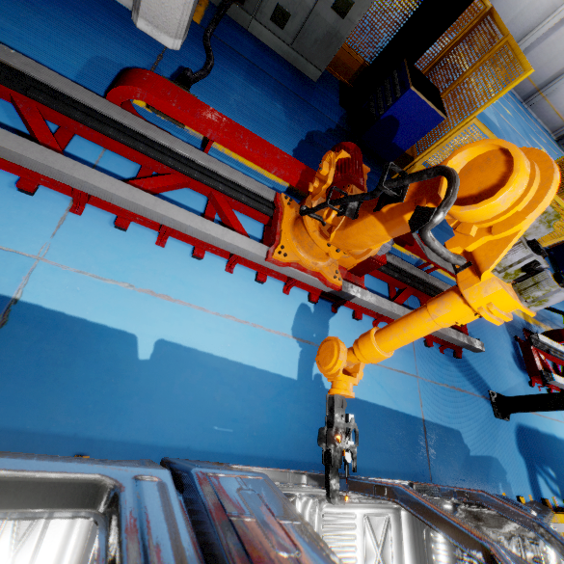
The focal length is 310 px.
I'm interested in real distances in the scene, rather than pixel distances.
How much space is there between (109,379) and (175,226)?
47.3 inches

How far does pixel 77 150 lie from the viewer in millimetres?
2558

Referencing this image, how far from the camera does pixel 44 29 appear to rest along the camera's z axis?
2.82 m

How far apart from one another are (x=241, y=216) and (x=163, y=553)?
2.95 m

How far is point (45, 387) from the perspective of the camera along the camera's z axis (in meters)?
1.90

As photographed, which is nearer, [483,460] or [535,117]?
[483,460]

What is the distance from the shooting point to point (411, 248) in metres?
3.85

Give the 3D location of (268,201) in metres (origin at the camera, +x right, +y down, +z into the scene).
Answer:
(-0.14, -0.84, 3.21)

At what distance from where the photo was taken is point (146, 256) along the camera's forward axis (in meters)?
2.54

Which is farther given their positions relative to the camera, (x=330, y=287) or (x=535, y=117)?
(x=535, y=117)

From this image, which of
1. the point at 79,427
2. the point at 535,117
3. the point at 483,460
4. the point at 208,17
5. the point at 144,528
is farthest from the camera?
the point at 535,117

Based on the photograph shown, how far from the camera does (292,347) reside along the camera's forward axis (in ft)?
9.85

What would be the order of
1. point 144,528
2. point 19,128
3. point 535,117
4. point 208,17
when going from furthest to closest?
point 535,117
point 208,17
point 19,128
point 144,528

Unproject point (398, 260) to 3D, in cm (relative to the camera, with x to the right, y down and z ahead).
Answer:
(148, -28, 391)

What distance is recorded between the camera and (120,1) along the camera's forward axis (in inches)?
136

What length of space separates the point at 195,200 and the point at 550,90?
1101 inches

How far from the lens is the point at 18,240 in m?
2.10

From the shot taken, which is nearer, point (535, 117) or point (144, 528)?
point (144, 528)

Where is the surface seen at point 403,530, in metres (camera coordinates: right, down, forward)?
(0.96, 1.96, 2.50)

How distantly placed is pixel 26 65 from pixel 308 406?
349 centimetres

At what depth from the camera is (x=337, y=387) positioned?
1.92 metres

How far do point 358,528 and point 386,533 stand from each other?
29 centimetres

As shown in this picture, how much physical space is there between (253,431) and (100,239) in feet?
6.33
